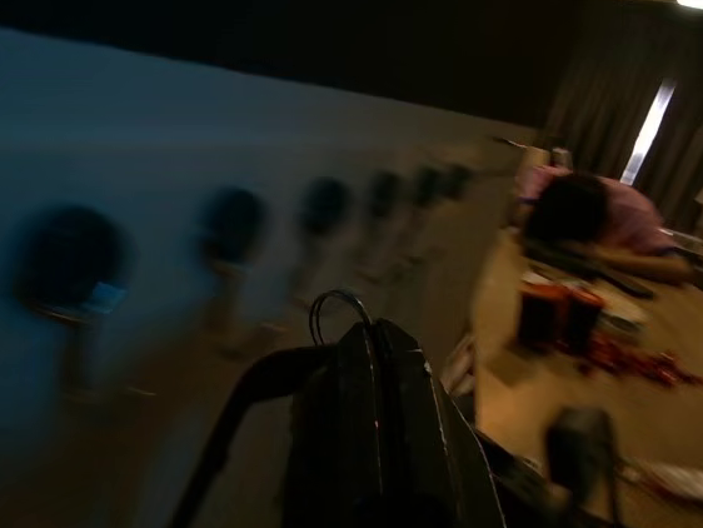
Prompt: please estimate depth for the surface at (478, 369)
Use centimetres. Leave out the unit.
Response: 65.3

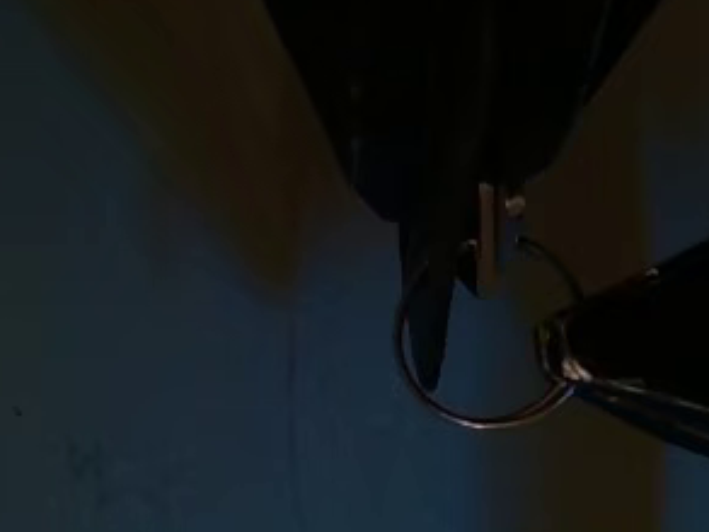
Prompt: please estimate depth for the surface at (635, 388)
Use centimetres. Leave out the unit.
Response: 9.2

